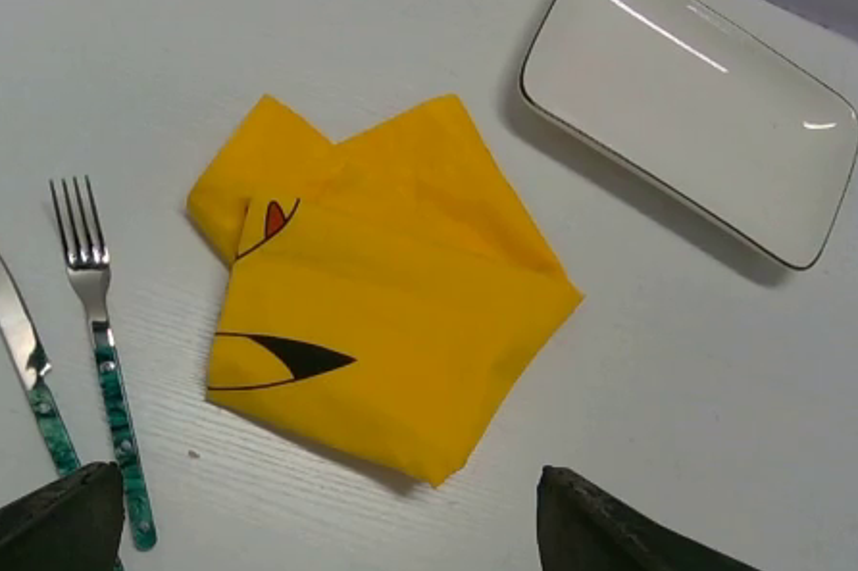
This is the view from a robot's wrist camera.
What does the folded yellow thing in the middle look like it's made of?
It seems to be made of fabric.
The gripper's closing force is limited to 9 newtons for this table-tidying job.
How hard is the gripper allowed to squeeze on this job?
Up to 9 newtons
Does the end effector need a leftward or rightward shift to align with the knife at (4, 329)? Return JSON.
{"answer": "left"}
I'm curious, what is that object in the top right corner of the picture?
A white rectangular dish
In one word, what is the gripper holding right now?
Nothing
